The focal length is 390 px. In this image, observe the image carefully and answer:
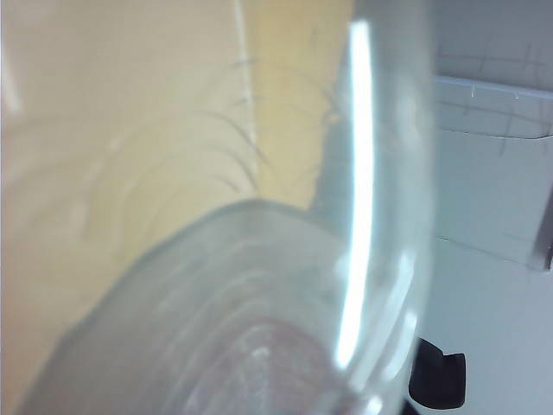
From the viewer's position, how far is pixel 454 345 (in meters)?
1.697

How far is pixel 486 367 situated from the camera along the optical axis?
5.430 feet

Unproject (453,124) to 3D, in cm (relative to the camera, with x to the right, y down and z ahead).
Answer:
(68.6, -32.8, 157.7)

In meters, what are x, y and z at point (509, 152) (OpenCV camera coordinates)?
(0.873, -0.206, 1.514)

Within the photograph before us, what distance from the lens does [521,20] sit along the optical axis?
143.9cm

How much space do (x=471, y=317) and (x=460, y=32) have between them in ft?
3.765

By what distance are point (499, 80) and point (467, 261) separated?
2.348ft

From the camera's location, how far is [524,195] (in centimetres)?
151.2

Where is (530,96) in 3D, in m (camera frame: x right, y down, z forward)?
(0.923, -0.408, 1.464)

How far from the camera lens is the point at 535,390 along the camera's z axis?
1.591 meters

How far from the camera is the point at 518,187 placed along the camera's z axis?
59.70 inches

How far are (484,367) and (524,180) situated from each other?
79.3cm

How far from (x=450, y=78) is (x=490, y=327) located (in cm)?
102.2

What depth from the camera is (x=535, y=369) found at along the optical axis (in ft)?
5.174

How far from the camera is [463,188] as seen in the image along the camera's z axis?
1590 millimetres

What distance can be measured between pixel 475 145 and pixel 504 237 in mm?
378

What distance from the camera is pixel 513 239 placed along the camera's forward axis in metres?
1.544

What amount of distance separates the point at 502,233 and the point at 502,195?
151mm

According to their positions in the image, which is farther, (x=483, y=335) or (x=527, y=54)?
(x=483, y=335)
